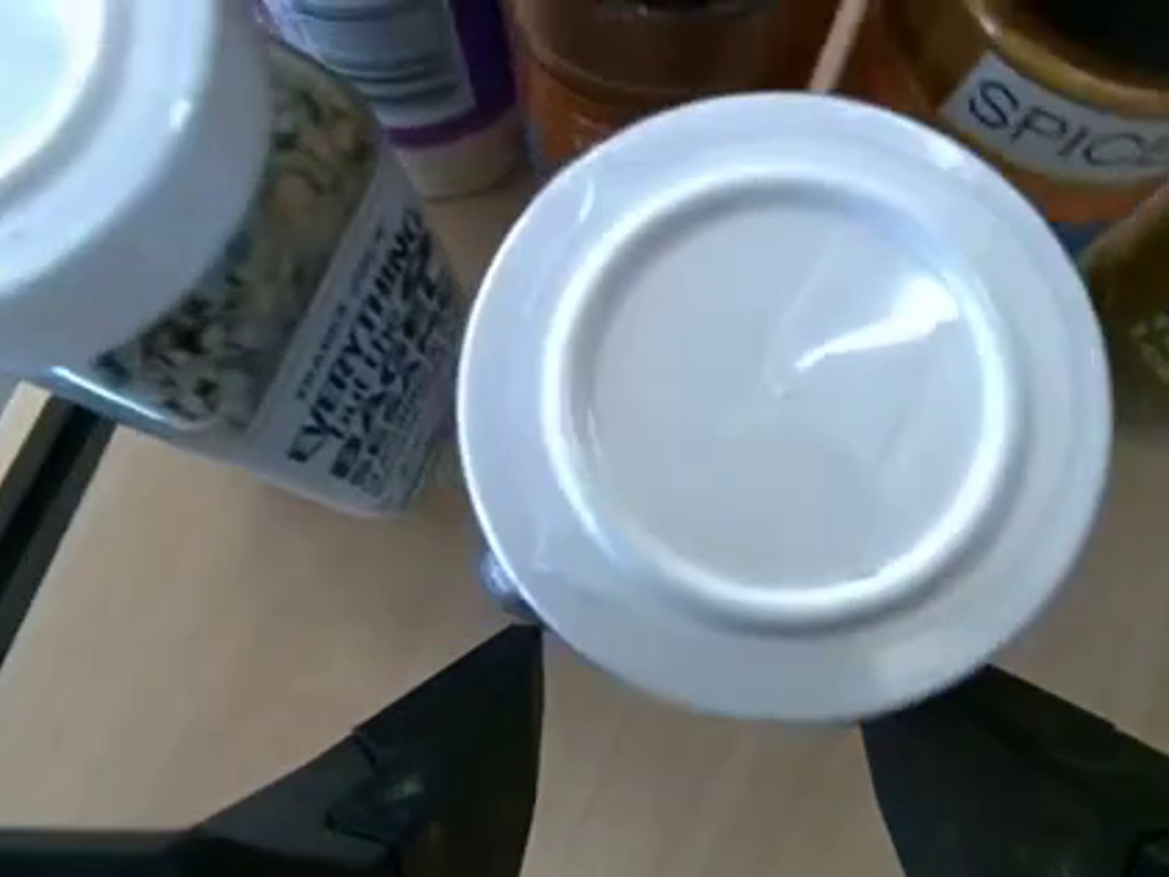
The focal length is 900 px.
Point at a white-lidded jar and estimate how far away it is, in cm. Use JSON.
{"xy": [781, 417], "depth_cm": 5.8}
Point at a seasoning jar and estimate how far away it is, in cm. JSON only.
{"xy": [129, 223], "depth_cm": 6.4}
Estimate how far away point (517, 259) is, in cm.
5.9
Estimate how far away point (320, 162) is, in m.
0.084
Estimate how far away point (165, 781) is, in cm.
16.2
